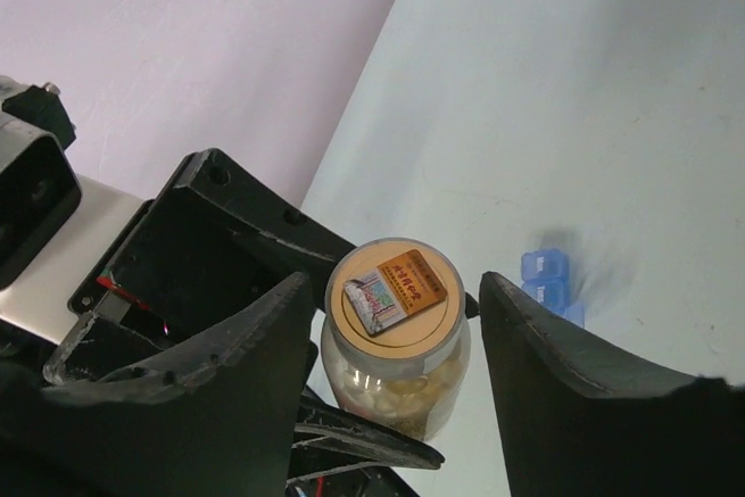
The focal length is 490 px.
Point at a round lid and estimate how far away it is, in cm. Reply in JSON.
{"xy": [419, 337], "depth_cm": 13.0}
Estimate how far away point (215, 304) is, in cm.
18.9
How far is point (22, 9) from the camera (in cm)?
56.2
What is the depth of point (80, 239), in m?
0.17
